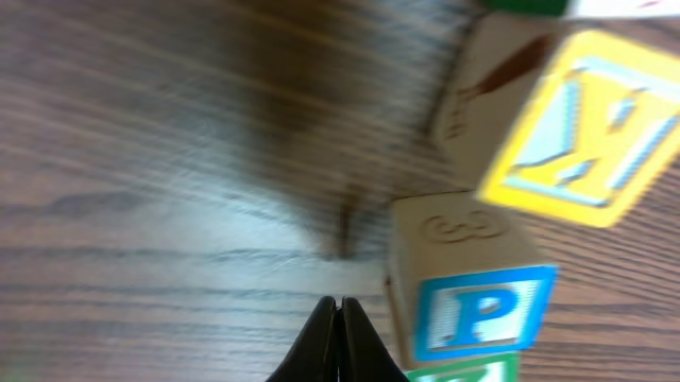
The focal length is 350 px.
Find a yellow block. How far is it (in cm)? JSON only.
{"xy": [587, 152], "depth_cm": 5.7}
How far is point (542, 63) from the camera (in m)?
0.051
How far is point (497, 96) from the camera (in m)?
0.061
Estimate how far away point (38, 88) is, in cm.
7.6
